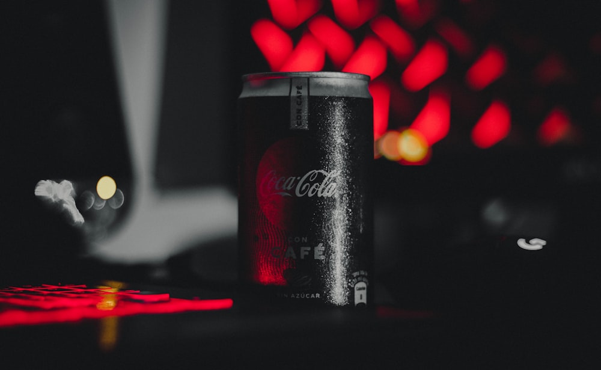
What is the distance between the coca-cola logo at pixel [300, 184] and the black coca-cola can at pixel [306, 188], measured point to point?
0.003m
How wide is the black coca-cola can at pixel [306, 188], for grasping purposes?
0.054m
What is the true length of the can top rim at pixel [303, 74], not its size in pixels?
0.052m
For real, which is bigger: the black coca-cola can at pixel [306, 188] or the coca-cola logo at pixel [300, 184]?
The black coca-cola can
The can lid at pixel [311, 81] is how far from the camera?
0.454m
